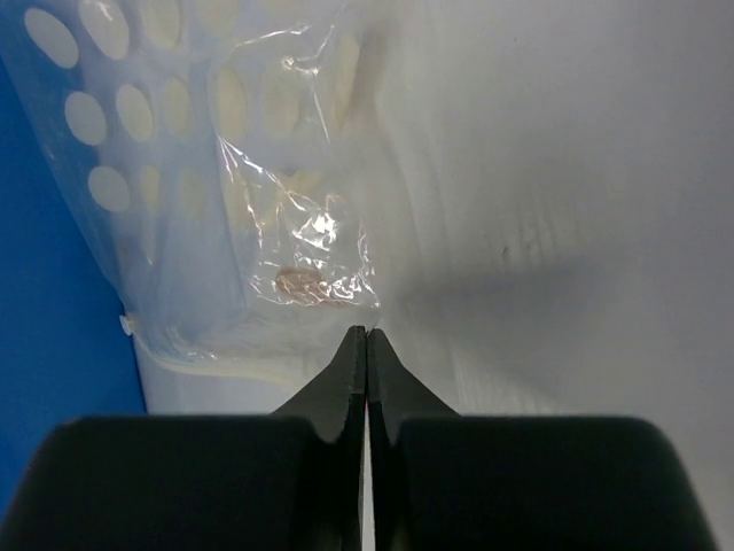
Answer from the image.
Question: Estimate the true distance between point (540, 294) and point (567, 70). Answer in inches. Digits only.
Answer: 2.2

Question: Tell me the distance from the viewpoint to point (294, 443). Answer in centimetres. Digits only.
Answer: 3.4

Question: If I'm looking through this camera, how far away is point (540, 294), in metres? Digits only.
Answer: 0.123

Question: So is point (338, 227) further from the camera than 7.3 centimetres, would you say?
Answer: Yes.

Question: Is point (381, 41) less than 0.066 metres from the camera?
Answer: No.

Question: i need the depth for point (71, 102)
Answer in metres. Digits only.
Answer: 0.276

